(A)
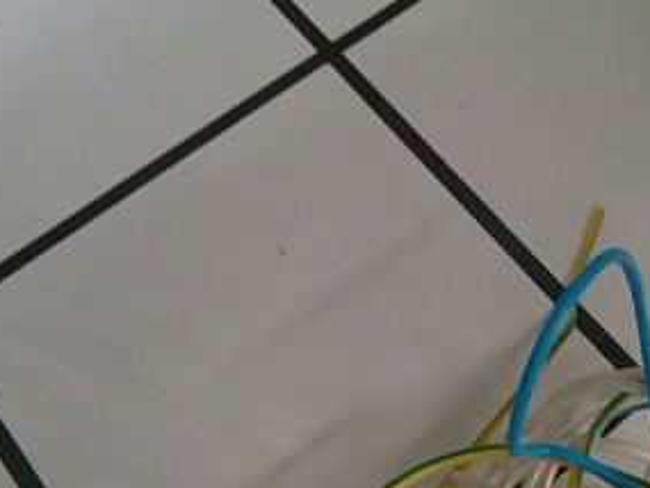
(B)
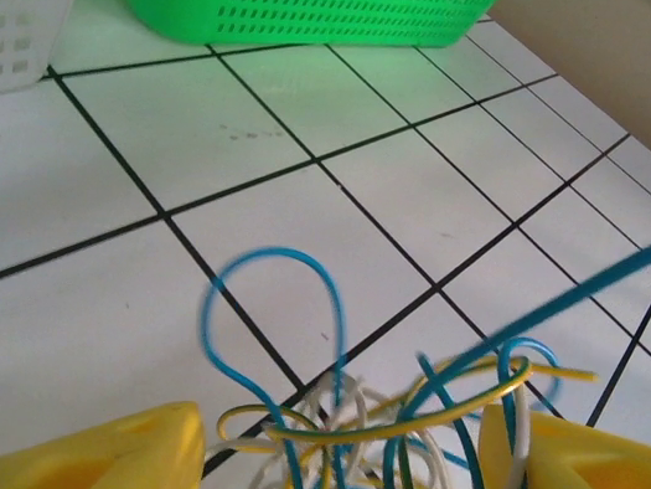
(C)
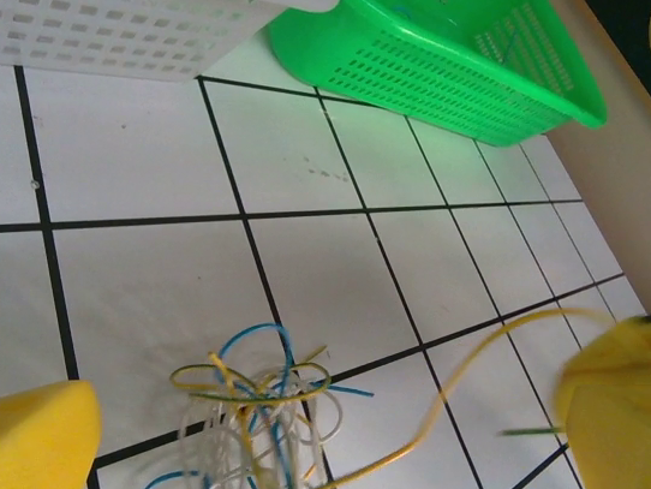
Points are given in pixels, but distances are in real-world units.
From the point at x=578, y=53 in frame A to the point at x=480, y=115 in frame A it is 27 mm.
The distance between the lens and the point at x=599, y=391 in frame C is 87 mm.
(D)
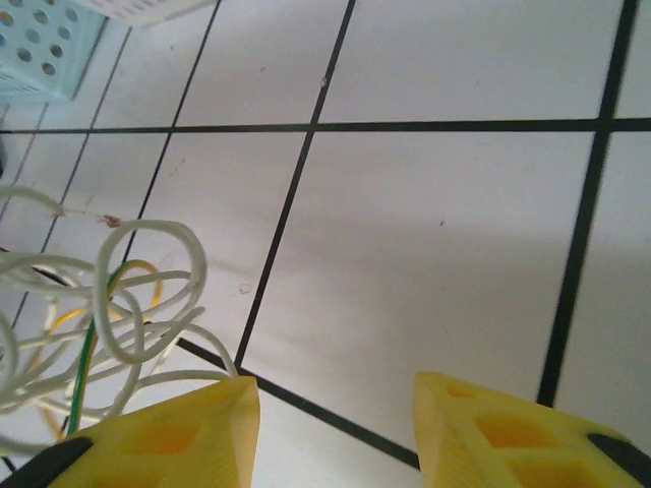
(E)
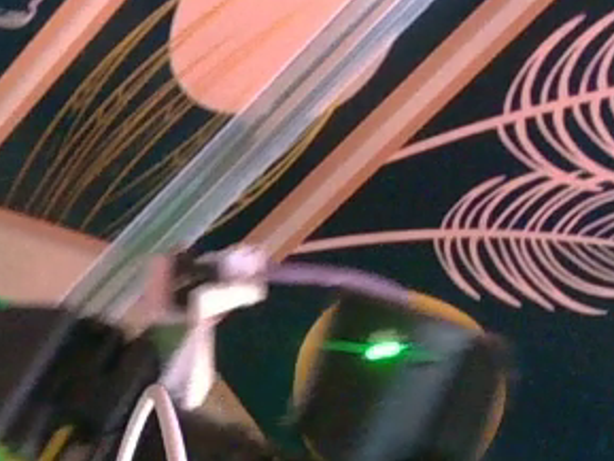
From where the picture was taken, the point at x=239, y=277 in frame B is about 216 mm away.
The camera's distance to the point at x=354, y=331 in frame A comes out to 177 mm.
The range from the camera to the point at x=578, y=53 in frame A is 197 mm.
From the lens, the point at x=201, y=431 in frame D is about 66 mm away.
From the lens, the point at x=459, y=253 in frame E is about 723 mm away.
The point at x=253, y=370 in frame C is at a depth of 232 mm.
